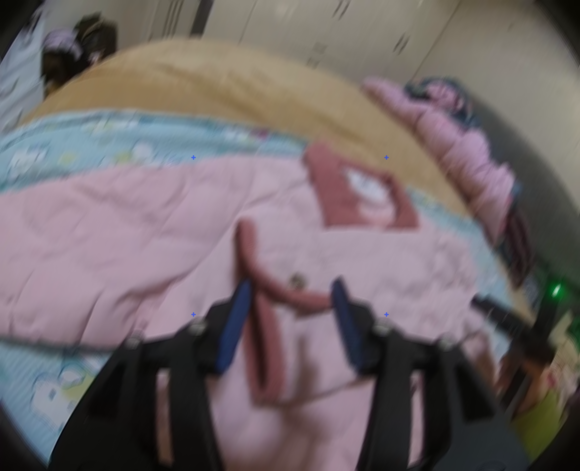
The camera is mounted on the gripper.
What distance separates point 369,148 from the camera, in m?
0.544
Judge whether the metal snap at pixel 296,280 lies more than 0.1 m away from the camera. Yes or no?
Yes.
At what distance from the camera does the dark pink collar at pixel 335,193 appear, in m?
0.280
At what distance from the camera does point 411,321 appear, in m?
0.184
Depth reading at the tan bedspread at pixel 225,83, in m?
0.476
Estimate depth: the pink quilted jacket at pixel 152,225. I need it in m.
0.167
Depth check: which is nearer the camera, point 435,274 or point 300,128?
point 435,274
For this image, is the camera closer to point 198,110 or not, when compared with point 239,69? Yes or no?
Yes.
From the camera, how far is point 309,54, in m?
1.768
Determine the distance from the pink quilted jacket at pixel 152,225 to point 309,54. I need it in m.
2.445
